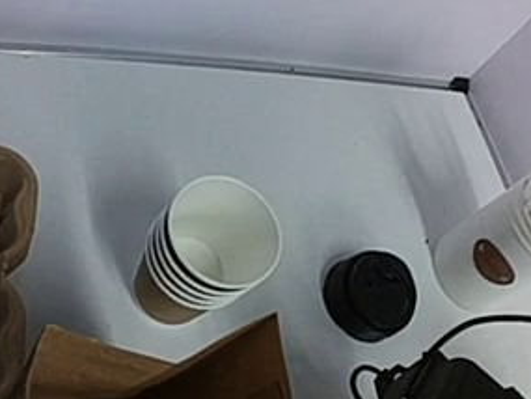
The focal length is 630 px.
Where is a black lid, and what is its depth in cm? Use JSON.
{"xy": [367, 286], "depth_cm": 61.2}
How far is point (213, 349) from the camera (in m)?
0.328
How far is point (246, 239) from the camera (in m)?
0.497
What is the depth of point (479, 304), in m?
0.686
